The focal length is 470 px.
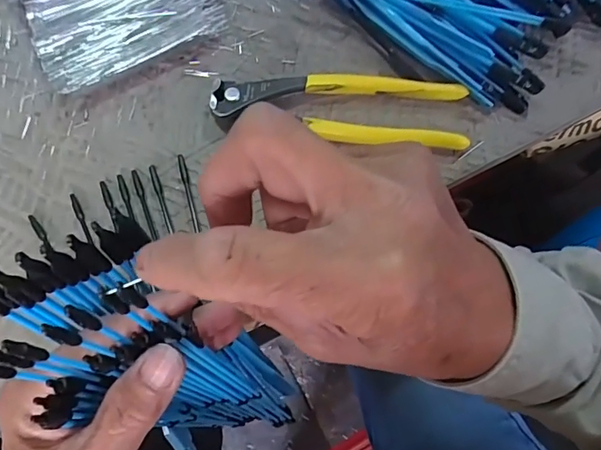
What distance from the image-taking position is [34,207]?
0.989 ft

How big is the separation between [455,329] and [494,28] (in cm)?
23.6

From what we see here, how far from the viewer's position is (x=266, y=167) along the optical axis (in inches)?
4.83

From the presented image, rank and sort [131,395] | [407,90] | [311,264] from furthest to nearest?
[407,90] > [131,395] > [311,264]

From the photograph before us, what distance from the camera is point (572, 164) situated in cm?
89.5

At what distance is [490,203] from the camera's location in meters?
0.873

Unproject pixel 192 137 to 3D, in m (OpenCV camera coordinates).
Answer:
(-0.072, -0.058, 0.313)

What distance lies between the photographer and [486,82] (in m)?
0.308

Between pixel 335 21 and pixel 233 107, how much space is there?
0.104 meters

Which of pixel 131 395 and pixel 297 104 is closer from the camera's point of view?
pixel 131 395

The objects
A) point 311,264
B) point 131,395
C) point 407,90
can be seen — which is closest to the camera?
point 311,264

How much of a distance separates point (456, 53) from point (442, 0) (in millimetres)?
35

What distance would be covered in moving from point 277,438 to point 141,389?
0.838 metres

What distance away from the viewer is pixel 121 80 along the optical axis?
32.8 centimetres

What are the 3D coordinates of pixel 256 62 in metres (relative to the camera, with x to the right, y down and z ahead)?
(-0.031, -0.114, 0.329)

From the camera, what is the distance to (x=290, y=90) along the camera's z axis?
0.311 m

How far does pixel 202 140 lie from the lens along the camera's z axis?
0.312 metres

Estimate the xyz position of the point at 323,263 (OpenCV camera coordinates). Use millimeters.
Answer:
(6, 10, 117)

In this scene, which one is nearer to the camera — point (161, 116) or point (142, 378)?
point (142, 378)

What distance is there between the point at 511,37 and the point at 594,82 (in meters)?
0.071

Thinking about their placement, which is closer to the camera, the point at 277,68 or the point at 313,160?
the point at 313,160

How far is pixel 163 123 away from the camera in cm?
31.7

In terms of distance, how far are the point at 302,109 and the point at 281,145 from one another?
0.675 ft
